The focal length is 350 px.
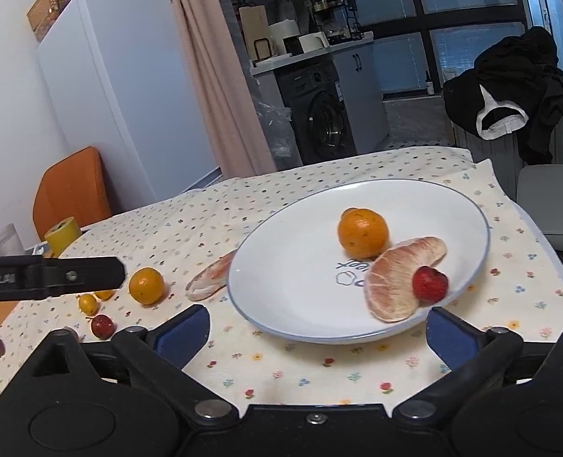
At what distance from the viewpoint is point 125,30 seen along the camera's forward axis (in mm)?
971

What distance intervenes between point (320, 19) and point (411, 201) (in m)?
2.805

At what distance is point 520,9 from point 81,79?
2.653 m

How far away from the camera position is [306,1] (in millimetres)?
2430

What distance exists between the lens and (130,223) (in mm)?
612

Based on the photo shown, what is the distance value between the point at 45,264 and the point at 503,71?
1182mm

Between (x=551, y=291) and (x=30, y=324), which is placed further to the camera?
(x=30, y=324)

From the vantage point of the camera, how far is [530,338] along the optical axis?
0.167m

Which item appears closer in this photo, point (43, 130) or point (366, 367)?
point (366, 367)

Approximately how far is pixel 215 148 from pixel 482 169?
1.143 meters

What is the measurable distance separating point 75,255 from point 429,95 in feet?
8.623

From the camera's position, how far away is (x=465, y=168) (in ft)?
1.295

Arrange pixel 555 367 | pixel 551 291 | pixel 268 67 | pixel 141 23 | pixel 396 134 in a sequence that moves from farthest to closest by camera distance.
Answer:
1. pixel 396 134
2. pixel 268 67
3. pixel 141 23
4. pixel 551 291
5. pixel 555 367

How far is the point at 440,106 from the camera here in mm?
2349

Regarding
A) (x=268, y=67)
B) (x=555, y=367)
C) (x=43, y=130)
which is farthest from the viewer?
(x=268, y=67)

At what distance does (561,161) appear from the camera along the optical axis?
3.003 ft

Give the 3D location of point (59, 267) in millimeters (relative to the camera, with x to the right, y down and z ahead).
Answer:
(-118, 20, 157)

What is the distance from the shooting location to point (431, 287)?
0.206 metres

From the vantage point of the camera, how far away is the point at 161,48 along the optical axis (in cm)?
110.2

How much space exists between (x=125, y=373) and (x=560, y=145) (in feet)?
4.338

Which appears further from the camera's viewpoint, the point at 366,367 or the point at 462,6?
the point at 462,6

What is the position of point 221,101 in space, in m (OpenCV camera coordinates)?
(-0.242, -0.494, 1.293)

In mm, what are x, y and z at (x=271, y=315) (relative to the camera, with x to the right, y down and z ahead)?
(-8, 63, 248)
